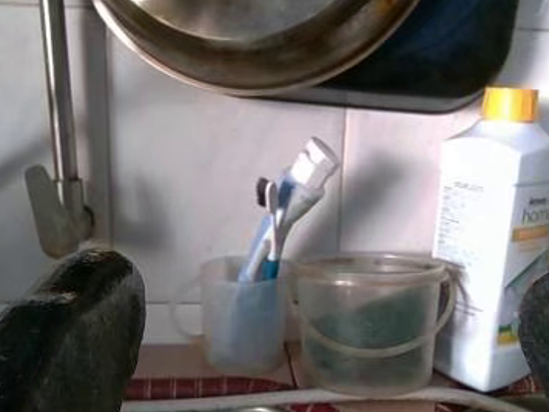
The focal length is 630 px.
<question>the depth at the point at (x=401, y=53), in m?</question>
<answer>0.457 m.</answer>
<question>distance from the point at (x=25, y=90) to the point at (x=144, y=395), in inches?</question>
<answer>~9.7 in</answer>
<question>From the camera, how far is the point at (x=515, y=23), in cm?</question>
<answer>47.0 cm, roughly.</answer>
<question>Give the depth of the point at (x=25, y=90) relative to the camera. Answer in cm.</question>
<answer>Around 47.9 cm.</answer>
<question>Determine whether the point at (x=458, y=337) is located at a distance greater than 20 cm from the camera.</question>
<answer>yes</answer>
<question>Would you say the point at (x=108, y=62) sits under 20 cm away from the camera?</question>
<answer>no</answer>
